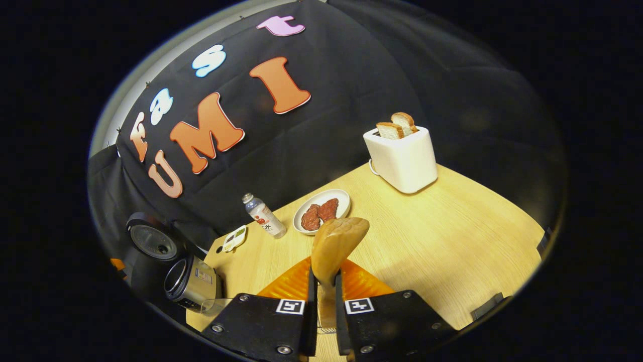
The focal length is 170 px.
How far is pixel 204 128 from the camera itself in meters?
0.553

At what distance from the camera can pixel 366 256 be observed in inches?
12.00

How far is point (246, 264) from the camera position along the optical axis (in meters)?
0.465

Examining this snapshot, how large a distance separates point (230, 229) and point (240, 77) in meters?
0.928

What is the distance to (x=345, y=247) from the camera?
92 millimetres

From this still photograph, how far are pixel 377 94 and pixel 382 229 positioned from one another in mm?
613

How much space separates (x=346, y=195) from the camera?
50.7 centimetres

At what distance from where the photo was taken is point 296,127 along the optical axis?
0.617m

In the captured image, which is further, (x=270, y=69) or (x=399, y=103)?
(x=399, y=103)

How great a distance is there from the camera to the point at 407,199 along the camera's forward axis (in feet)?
1.262

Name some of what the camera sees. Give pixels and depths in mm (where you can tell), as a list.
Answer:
- light brown wooden spoon (336, 246): 91 mm
- white toaster (402, 159): 331 mm
- small white tray (234, 238): 674 mm
- white plate (324, 210): 512 mm
- small clear plastic bottle (263, 214)

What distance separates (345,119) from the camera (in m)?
0.618

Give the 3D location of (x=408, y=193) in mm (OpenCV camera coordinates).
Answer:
(238, 28, 401)

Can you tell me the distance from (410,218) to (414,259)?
0.119 meters

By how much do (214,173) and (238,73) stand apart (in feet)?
1.796

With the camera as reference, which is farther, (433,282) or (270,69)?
(270,69)

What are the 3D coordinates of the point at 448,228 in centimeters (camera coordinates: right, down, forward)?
(25.7, 10.0, 24.3)

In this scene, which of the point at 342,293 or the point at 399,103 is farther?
the point at 399,103
